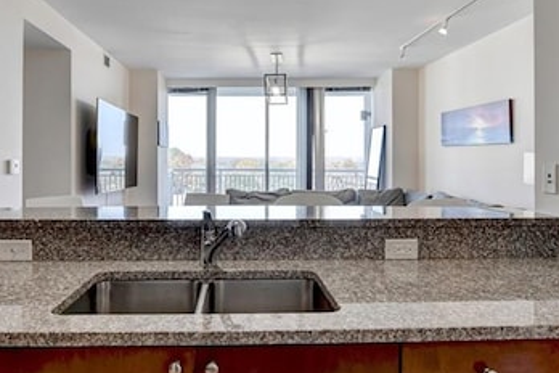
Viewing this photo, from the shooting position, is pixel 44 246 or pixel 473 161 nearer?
pixel 44 246

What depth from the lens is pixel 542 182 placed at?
1.85m

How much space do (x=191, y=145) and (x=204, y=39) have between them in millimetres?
3280

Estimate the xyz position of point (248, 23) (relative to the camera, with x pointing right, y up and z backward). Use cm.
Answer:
(-29, 151, -452)

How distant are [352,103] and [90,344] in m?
7.58

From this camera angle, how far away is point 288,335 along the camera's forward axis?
3.57ft

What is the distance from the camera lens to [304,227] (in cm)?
175

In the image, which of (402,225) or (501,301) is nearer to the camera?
(501,301)

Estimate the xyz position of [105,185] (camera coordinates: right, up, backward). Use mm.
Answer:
(-1791, 23, -5181)

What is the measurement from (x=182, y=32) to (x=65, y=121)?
140 cm

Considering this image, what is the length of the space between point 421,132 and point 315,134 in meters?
1.73

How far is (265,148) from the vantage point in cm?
820

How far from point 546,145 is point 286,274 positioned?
3.39 ft

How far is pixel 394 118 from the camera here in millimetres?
7185

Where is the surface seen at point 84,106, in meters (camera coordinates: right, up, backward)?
(-1.93, 0.80, -4.91)

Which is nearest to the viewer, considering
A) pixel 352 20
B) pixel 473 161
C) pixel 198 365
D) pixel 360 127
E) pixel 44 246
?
pixel 198 365

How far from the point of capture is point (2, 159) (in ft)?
10.6

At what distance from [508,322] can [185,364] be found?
0.70m

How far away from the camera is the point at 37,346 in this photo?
1.07 meters

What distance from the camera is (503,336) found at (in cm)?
111

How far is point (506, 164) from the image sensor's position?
4.91 m

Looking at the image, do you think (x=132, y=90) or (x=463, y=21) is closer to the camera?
(x=463, y=21)

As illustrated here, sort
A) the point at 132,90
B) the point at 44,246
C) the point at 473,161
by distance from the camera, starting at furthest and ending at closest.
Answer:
the point at 132,90
the point at 473,161
the point at 44,246
